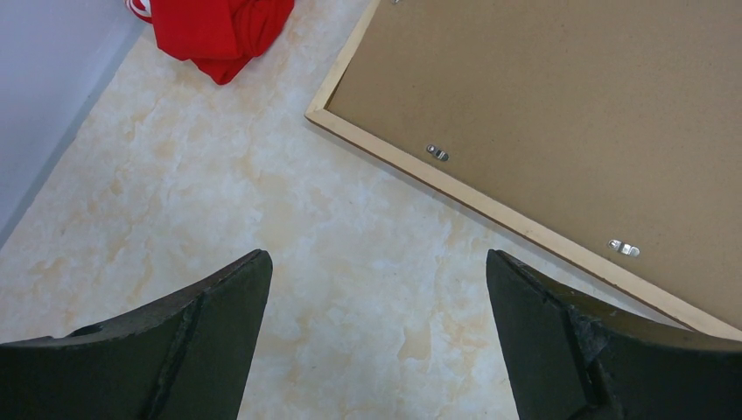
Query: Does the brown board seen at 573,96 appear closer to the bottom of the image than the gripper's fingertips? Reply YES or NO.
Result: NO
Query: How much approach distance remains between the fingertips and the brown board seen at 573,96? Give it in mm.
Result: 215 millimetres
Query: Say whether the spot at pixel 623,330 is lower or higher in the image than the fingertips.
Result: lower
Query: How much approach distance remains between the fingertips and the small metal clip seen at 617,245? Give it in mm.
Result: 101 millimetres
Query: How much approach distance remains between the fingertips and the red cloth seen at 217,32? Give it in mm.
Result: 275 millimetres
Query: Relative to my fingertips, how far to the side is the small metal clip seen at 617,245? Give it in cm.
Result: right: 20.3 centimetres
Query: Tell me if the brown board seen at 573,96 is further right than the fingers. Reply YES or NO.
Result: YES
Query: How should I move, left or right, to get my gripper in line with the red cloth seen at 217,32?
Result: left
